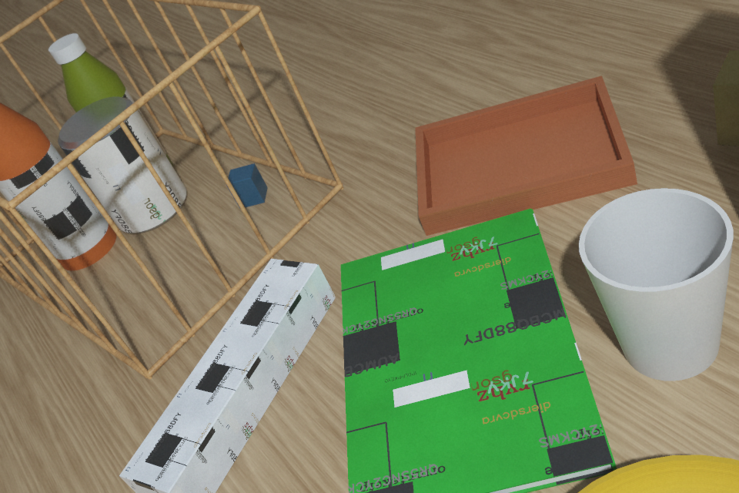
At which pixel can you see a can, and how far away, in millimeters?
(123, 166), 725 millimeters

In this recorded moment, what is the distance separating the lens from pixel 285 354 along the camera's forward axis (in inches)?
22.57

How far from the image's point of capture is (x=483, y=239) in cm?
59.7

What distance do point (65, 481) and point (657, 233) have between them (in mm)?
429

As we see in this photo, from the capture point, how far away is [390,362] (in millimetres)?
541

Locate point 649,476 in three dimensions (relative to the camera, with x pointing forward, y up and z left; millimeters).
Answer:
(403, -113, -137)

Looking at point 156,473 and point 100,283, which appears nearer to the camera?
point 156,473

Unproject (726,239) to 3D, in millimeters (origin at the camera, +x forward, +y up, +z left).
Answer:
(420, 3, -182)

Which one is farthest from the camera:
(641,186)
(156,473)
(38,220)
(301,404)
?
(38,220)

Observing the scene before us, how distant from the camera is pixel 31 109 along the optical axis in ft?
3.563

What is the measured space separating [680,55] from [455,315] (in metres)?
0.322

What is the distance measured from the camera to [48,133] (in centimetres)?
101.2

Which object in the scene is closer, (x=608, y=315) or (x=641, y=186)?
(x=608, y=315)

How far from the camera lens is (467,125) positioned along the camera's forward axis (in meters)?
0.701

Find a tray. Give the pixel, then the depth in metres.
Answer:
[520,156], 0.662 metres

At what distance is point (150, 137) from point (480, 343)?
383 millimetres

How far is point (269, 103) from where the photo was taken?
0.697 meters

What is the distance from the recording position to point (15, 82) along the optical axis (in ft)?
3.868

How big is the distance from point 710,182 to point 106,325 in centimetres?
43.7
